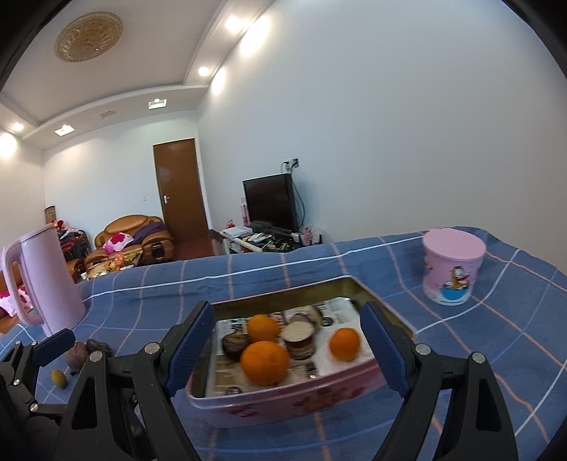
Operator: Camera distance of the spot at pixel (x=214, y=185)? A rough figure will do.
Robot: 352 centimeters.
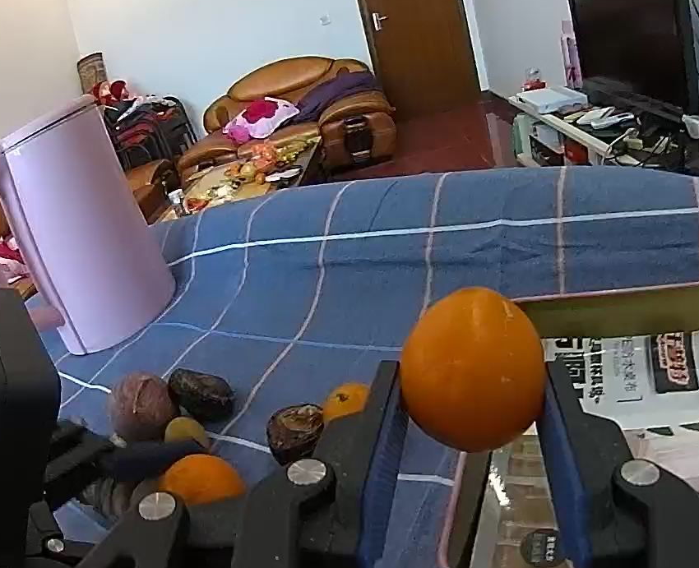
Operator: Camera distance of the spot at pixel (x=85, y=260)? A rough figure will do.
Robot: 41 centimeters.
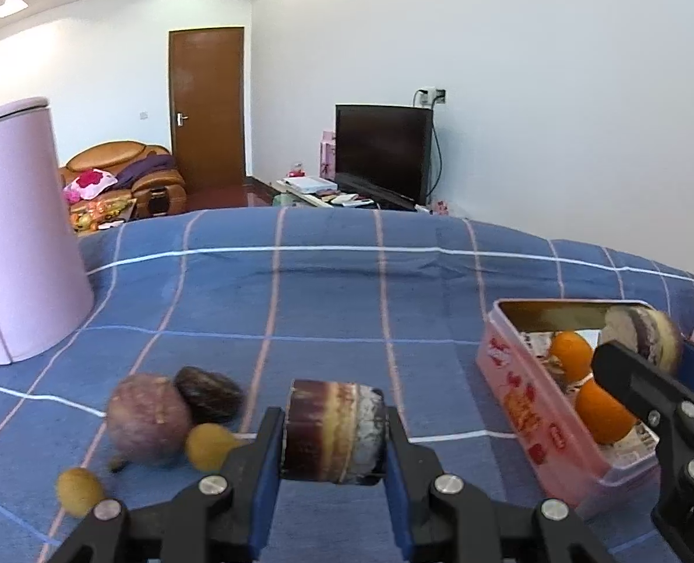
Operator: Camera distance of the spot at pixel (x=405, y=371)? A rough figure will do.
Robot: 23 centimeters.
